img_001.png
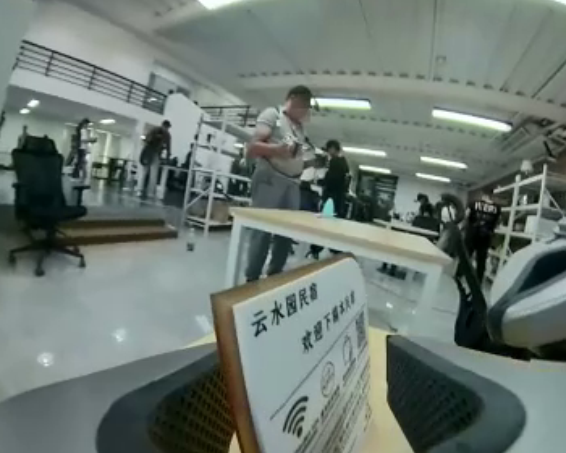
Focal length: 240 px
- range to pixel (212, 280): 2.16 m
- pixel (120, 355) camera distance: 1.03 m
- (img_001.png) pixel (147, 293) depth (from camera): 1.67 m
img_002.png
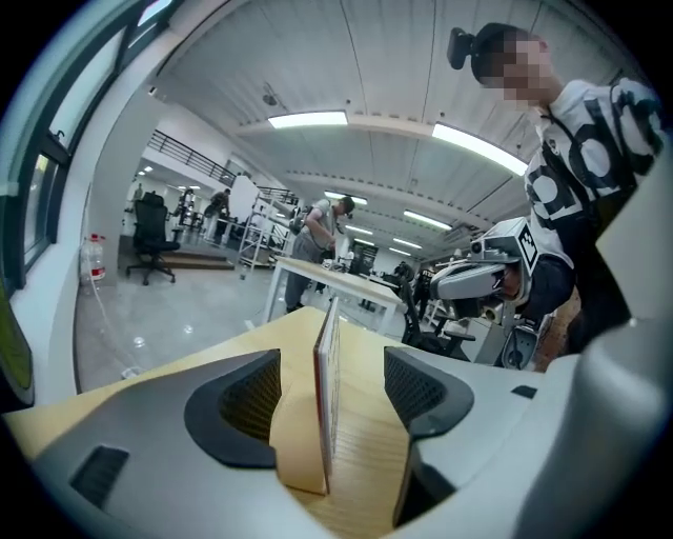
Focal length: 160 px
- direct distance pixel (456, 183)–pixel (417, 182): 0.76 m
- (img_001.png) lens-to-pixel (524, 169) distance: 2.74 m
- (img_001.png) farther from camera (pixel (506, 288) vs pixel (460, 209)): pixel (460, 209)
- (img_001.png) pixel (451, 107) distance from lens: 3.10 m
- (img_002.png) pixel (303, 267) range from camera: 1.15 m
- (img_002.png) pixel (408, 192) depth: 3.24 m
